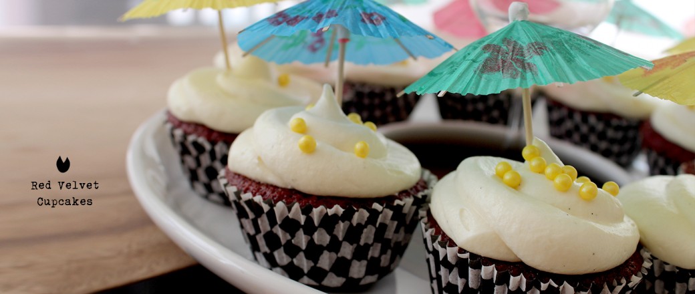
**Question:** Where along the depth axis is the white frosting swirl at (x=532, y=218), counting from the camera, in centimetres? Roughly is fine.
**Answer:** The white frosting swirl at (x=532, y=218) sits about 29 cm away.

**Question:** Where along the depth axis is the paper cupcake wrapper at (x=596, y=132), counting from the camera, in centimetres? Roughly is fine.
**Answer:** The paper cupcake wrapper at (x=596, y=132) sits about 49 cm away.

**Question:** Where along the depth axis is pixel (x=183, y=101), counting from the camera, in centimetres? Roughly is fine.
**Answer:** Pixel (x=183, y=101) sits about 39 cm away.

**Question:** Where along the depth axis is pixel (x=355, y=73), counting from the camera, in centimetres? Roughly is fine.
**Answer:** Pixel (x=355, y=73) sits about 49 cm away.

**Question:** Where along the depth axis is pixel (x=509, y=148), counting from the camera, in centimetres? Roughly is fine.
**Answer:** Pixel (x=509, y=148) sits about 45 cm away.

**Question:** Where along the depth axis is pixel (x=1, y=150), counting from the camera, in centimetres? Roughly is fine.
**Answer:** Pixel (x=1, y=150) sits about 41 cm away.

